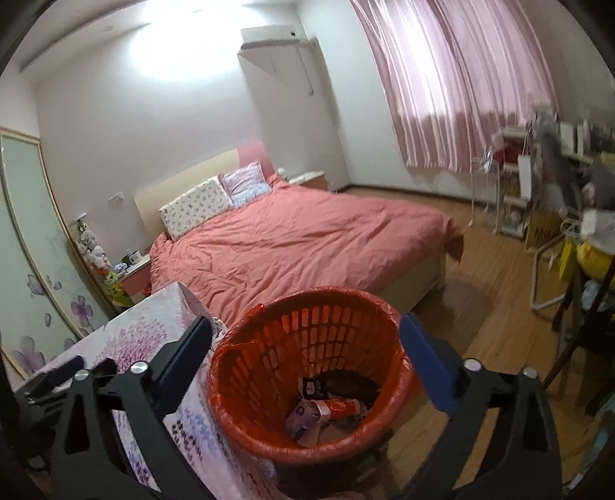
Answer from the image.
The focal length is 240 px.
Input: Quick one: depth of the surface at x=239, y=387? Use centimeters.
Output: 28.9 cm
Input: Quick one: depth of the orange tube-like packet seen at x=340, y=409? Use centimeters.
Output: 34.0 cm
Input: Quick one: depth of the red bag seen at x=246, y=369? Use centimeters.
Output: 32.0 cm
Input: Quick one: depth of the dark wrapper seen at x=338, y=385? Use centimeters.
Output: 42.5 cm
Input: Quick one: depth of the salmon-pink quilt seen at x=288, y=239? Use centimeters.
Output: 121.4 cm
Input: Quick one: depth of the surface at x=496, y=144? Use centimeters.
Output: 110.6 cm
